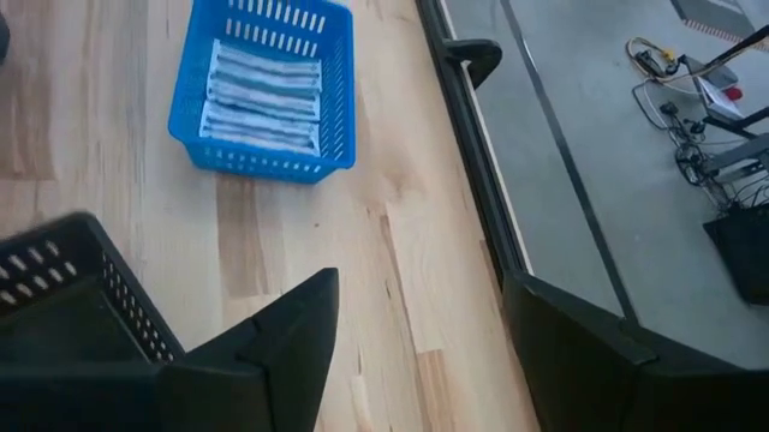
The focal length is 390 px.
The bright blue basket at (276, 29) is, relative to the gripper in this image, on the left.
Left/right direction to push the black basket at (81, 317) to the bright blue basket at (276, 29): right.
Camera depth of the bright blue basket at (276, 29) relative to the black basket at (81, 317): farther.
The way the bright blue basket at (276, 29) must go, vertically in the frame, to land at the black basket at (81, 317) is down.
